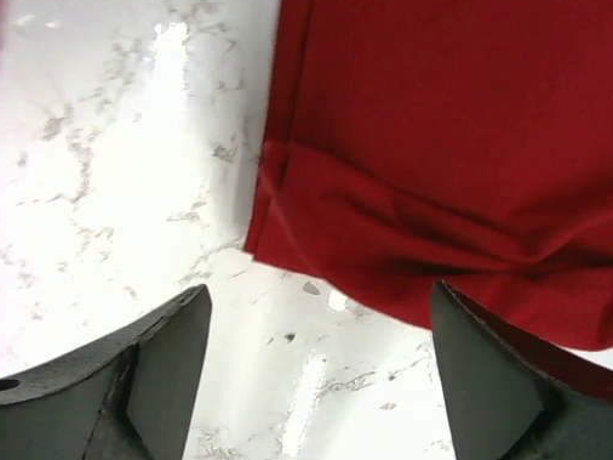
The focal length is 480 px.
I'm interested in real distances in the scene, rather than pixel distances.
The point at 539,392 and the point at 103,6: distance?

Looks like 200 millimetres.

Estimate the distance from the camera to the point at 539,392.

Close to 72 millimetres.

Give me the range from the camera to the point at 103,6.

That's 189 millimetres.

